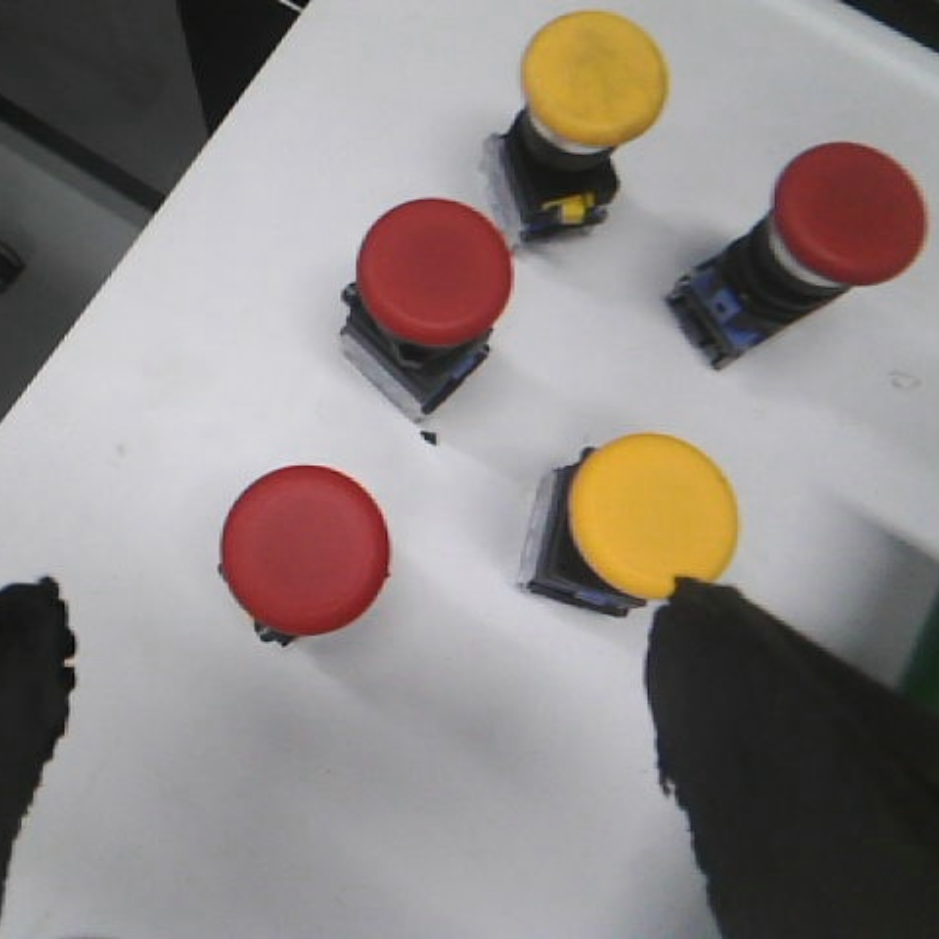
**Question:** Someone told to hand over the left one of the yellow button at <650, 507> and the red button cap at <851, 216>, as seen in this photo, gives the yellow button at <650, 507>. Was that wrong?
**Answer:** no

**Question:** To get the red button cap at <851, 216> sliding toward the yellow button at <650, 507>, which side of it do I hit, left or right, camera view?
**Answer:** right

